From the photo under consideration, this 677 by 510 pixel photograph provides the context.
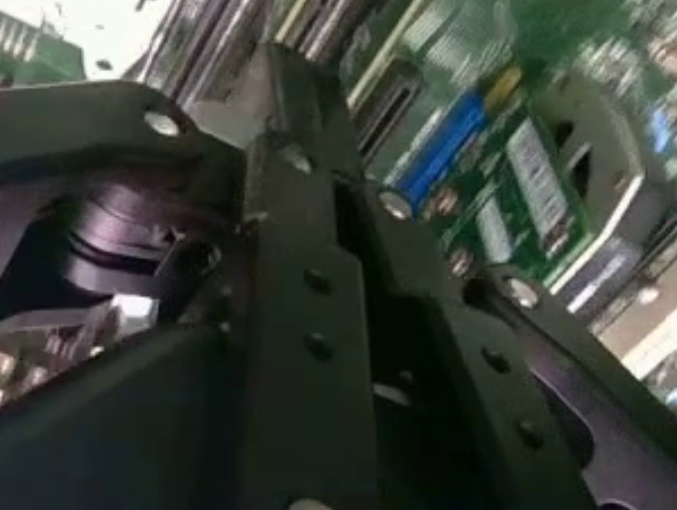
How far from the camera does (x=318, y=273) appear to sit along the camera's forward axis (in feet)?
0.327

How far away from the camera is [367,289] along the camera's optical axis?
118 mm

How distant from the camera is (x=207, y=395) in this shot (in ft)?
0.274

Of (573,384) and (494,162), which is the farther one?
(494,162)

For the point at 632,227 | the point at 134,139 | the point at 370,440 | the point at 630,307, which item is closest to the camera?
the point at 370,440

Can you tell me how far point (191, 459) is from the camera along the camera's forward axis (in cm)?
7.7

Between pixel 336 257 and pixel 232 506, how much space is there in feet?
0.139

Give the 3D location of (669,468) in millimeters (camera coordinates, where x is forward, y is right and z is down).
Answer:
(109, 37, 23)

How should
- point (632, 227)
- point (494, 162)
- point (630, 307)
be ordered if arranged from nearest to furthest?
point (632, 227) → point (494, 162) → point (630, 307)

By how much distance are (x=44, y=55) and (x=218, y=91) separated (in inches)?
1.79

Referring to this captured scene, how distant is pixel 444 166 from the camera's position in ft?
0.752

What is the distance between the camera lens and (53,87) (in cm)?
10.9

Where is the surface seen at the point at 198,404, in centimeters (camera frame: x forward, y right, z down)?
(8.3, -1.3, 1.3)

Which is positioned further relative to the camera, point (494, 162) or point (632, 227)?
point (494, 162)

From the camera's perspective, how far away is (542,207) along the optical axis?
0.604 feet

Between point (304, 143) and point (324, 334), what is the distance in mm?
52

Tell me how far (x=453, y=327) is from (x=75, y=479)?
49 millimetres

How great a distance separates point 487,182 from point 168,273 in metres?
0.107

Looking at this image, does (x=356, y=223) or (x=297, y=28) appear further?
(x=297, y=28)

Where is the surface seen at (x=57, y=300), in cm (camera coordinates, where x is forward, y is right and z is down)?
(10.7, -3.4, 0.6)

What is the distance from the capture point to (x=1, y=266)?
0.332ft

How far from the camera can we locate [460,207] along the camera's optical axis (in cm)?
21.4

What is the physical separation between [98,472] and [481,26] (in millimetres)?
171
